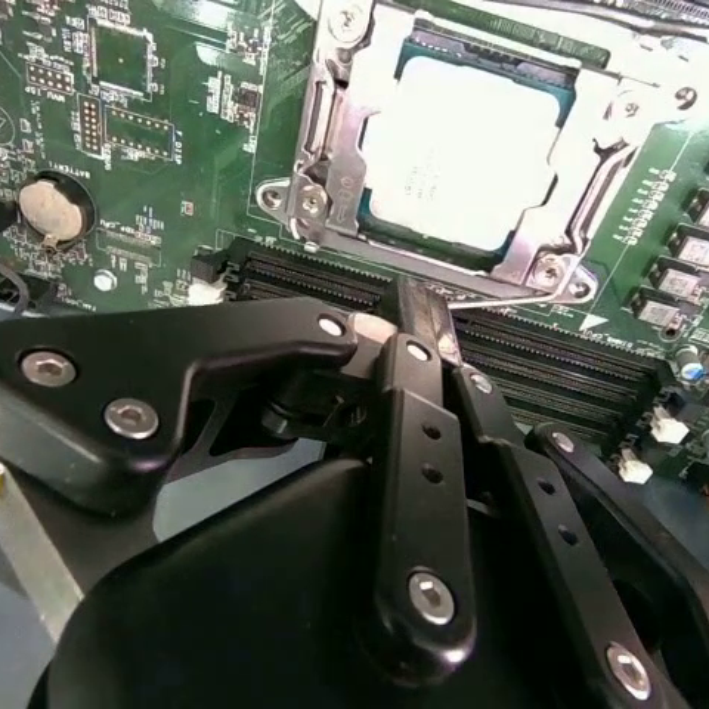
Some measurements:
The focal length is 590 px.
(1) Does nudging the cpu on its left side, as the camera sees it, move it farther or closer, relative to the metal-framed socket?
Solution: farther
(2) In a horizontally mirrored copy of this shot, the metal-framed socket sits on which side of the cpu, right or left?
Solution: right
